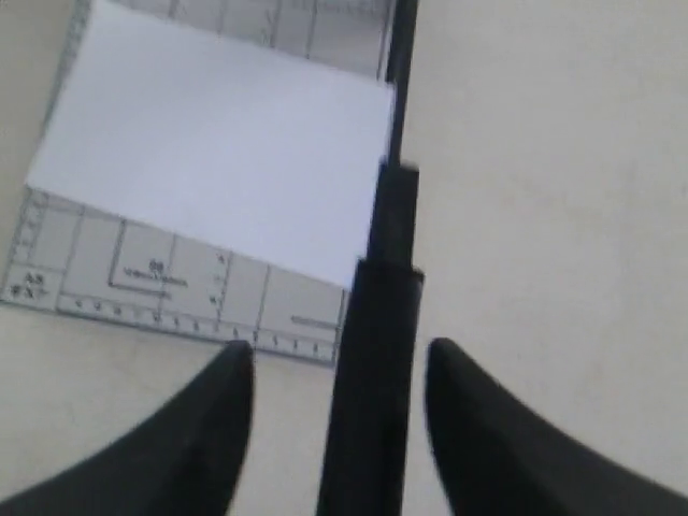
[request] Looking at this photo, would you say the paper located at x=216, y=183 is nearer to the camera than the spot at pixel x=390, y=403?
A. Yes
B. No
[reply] B.
